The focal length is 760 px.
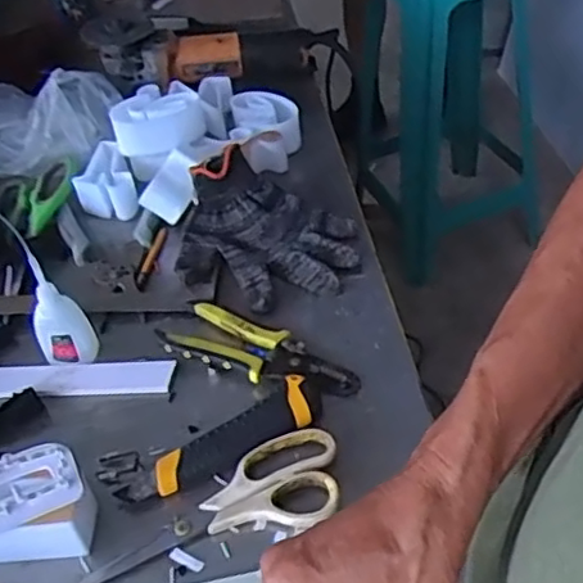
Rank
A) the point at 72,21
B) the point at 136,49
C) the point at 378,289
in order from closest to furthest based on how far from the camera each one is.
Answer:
1. the point at 378,289
2. the point at 136,49
3. the point at 72,21

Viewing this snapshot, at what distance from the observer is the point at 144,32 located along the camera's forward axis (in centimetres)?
95.4

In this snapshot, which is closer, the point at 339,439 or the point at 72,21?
the point at 339,439

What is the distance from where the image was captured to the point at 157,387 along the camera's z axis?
63.3 centimetres

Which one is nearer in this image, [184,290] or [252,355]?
[252,355]

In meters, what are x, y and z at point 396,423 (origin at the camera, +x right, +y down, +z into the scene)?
(0.079, 0.100, 0.571)

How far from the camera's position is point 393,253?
176.7 cm

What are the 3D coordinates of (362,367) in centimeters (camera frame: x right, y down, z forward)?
(5.9, 6.3, 62.1)

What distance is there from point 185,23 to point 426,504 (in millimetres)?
866

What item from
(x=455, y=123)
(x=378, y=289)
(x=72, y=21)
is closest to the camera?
(x=378, y=289)

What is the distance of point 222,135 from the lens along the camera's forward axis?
2.877 feet

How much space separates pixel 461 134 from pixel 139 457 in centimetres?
168.8

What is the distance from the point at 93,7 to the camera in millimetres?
1121

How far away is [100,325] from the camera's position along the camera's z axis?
0.685 meters

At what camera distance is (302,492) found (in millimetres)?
537

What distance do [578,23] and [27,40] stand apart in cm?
134.5

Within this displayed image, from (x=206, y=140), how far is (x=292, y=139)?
0.311ft

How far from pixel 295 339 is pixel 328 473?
140 millimetres

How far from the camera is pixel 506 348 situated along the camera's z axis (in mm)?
353

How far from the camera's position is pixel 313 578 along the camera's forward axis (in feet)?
1.019

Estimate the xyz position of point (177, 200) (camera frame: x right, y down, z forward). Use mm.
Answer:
(-111, -89, 761)

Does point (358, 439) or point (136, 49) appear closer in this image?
point (358, 439)

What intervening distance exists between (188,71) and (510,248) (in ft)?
3.556
